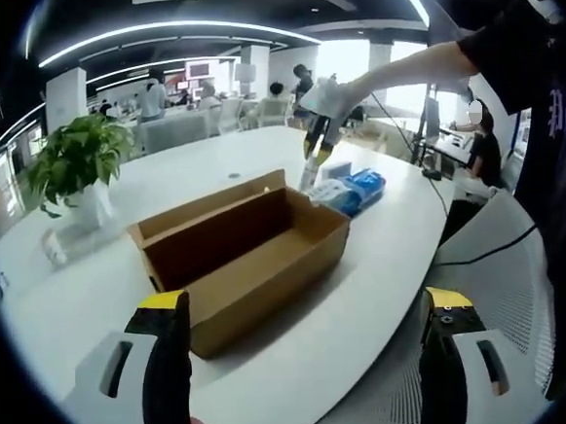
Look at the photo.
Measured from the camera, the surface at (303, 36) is 402.0 cm away.
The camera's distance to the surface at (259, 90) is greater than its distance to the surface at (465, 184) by 419.5 cm.
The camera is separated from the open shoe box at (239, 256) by 36.4 cm.
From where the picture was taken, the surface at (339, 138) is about 40.8 cm away.
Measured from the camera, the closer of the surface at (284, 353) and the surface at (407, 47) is the surface at (284, 353).
